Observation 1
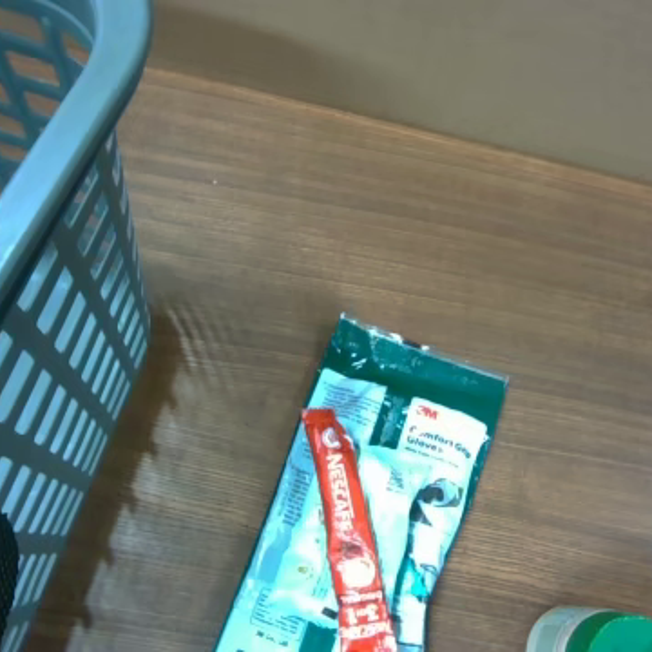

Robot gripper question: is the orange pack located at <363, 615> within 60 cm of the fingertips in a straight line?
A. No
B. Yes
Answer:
B
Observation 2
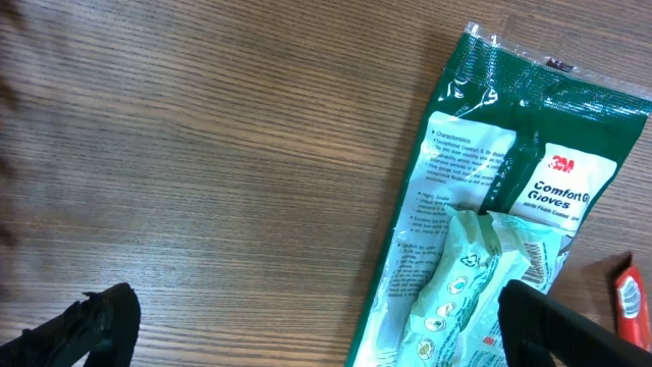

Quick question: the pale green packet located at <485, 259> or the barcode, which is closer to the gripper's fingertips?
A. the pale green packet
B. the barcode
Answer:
A
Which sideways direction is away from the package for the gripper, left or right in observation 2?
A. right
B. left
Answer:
B
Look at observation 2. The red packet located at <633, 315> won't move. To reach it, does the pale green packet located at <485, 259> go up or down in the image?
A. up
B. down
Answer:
B
